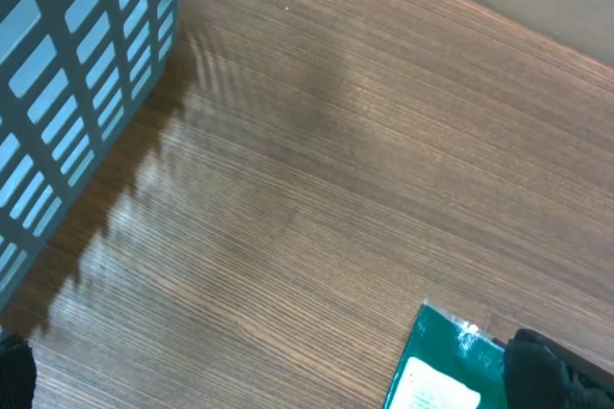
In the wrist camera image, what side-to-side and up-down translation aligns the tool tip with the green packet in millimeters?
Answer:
115 millimeters to the right and 185 millimeters down should do it.
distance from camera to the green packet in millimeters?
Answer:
The camera is 302 millimeters from the green packet.
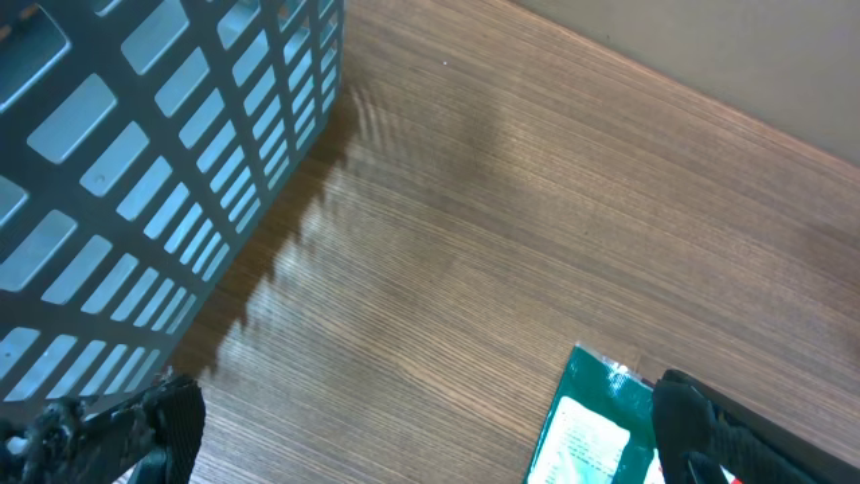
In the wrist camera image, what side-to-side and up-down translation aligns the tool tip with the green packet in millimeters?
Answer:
114 millimeters to the right and 187 millimeters down should do it.
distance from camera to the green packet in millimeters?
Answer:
The camera is 300 millimeters from the green packet.
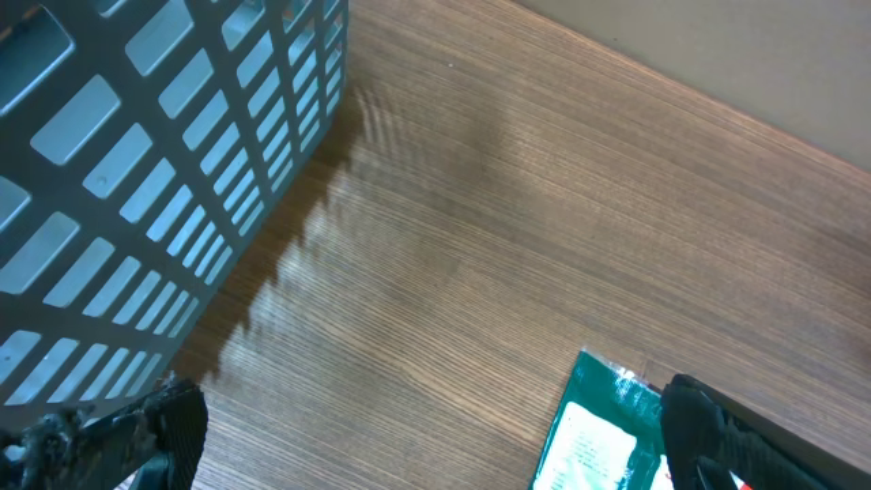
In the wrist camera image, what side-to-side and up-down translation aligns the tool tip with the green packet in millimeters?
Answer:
114 millimeters to the right and 188 millimeters down should do it.
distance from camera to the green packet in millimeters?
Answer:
The camera is 301 millimeters from the green packet.
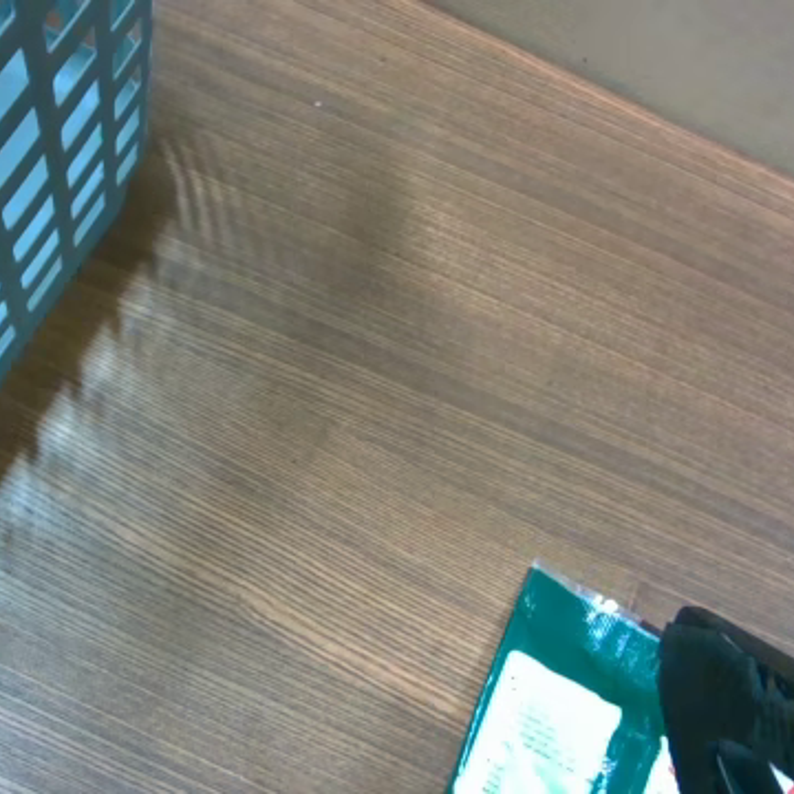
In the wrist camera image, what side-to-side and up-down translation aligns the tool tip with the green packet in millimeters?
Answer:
114 millimeters to the right and 188 millimeters down should do it.
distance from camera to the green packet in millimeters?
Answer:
The camera is 300 millimeters from the green packet.
